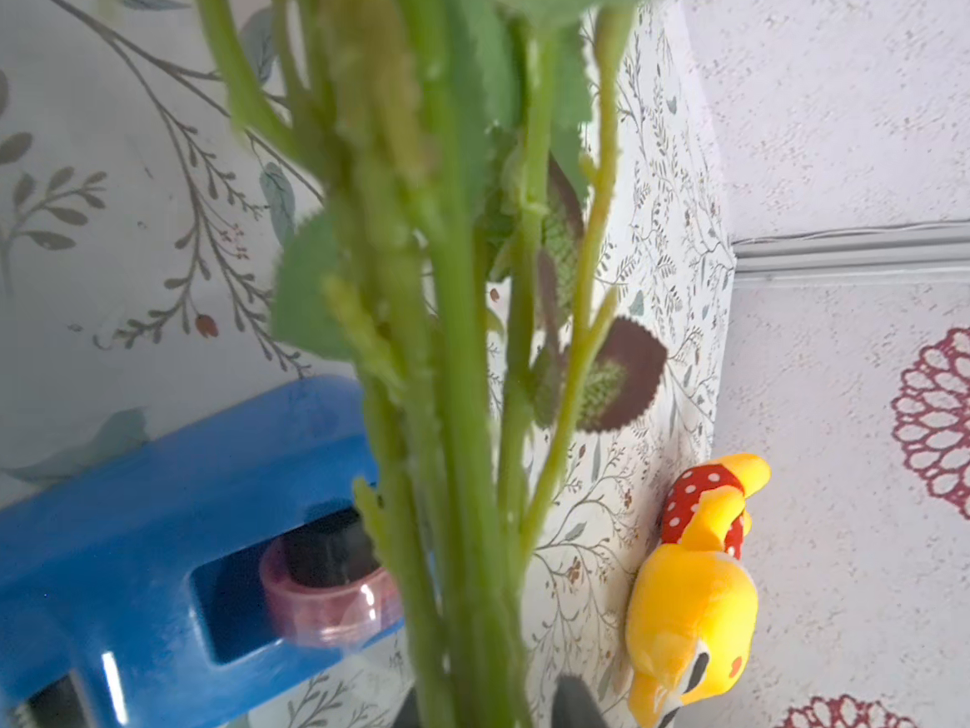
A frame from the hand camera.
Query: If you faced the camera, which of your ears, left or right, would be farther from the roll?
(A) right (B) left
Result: (B) left
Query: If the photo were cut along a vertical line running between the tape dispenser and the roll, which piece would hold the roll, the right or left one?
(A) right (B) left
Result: (A) right
